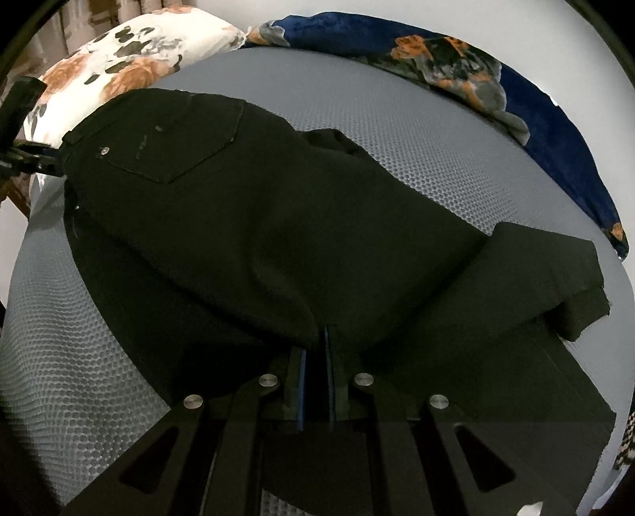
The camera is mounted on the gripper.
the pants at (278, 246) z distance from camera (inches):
5.4
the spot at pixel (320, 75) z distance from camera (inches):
12.2
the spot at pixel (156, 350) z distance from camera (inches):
4.2
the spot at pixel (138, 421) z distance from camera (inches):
4.3
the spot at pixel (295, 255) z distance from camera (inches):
5.4
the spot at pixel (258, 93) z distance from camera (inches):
10.9
